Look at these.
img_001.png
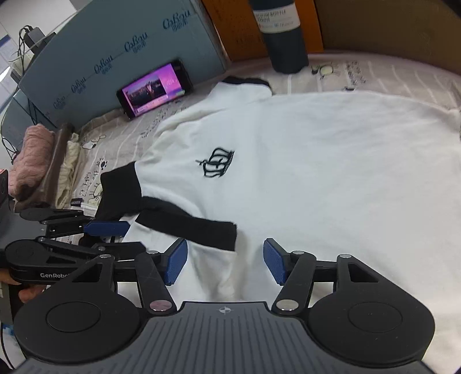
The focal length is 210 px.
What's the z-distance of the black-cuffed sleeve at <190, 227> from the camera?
200 mm

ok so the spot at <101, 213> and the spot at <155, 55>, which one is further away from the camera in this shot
The spot at <155, 55>

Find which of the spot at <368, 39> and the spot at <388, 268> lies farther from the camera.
The spot at <368, 39>

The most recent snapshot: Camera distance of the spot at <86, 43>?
278 mm

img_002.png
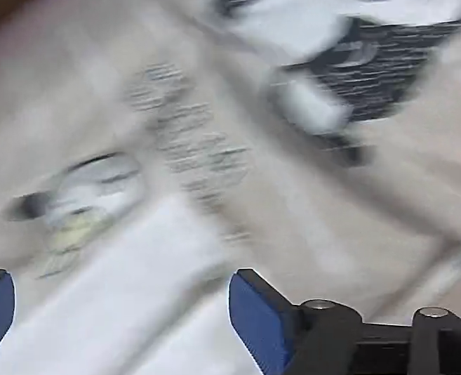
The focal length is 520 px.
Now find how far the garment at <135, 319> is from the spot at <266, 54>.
138 mm

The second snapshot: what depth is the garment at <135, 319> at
220 mm

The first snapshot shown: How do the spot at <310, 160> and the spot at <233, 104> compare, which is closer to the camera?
The spot at <310, 160>

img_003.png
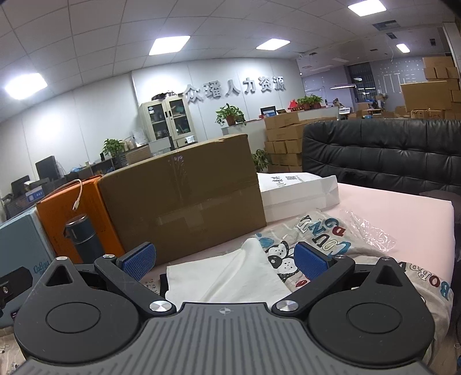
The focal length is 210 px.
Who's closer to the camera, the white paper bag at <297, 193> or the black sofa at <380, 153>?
The white paper bag

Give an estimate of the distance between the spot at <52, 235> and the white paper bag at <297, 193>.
716 mm

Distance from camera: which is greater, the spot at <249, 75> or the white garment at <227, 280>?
The spot at <249, 75>

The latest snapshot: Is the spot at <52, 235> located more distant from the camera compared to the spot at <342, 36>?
No

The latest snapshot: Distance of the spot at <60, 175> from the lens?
2816 mm

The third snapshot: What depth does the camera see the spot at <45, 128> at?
2714 mm

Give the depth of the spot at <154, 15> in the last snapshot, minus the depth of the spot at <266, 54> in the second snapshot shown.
1570 mm

